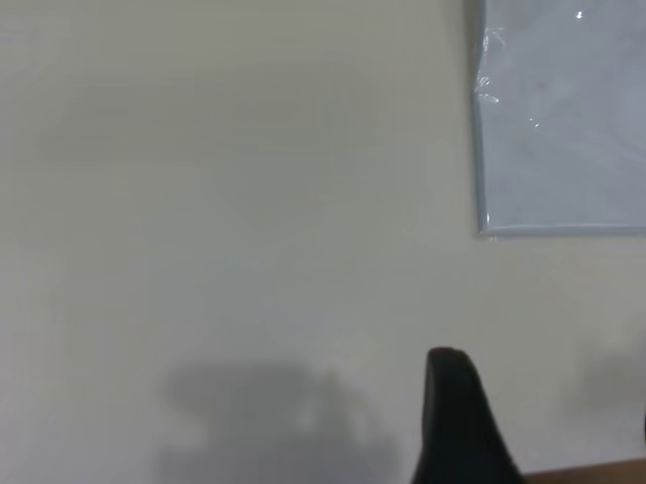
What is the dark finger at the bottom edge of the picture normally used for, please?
Gripping and holding objects
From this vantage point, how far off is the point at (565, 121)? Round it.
Roughly 50 cm from the viewpoint.
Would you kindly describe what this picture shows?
A pale, slightly reflective surface is seen from above, with a flat grey plastic-covered item at the upper right, a dark gripper finger at the bottom and a strip of brown in the lower right corner.
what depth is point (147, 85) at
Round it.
About 47 cm.
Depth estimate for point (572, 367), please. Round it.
About 46 cm.
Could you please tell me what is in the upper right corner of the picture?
It is a flat, greyish item with straight edges that looks covered in shiny clear plastic.
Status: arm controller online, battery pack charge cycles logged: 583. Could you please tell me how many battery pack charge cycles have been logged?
The status message reports 583 charge cycles.
